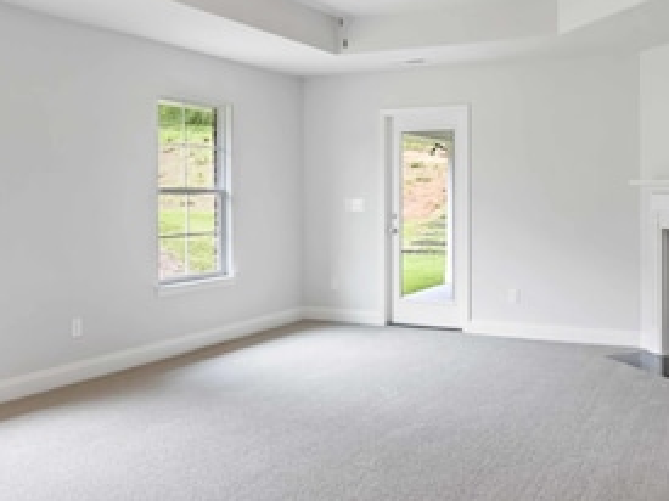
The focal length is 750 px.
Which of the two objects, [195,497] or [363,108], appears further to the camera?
[363,108]

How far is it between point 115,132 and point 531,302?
366 cm

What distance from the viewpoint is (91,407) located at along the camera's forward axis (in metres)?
4.66

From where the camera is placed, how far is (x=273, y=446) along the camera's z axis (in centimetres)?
383

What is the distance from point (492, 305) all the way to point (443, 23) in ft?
8.22

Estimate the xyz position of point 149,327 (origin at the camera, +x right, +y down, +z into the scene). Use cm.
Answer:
(-140, 58, 591)

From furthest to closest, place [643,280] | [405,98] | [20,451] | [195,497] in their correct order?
[405,98] > [643,280] > [20,451] > [195,497]

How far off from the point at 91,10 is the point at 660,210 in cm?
427

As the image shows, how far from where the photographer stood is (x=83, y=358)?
5393mm

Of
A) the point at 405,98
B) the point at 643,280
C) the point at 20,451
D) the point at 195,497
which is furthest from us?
the point at 405,98

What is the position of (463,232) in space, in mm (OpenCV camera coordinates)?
(1190, -170, 6755)

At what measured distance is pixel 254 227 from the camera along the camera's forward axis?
22.9ft

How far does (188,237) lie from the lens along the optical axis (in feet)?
20.9

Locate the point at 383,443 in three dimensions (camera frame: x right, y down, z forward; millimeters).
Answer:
(256, 974, 3810)

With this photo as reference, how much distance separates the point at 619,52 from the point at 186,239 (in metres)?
3.85

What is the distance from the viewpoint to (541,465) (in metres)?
3.43

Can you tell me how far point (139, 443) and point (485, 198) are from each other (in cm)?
385

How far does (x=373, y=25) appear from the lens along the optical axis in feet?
20.2

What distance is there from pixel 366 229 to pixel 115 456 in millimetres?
3961

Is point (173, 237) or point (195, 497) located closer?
point (195, 497)

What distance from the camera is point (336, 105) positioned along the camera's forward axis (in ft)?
24.1

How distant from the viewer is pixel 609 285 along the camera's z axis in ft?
19.8
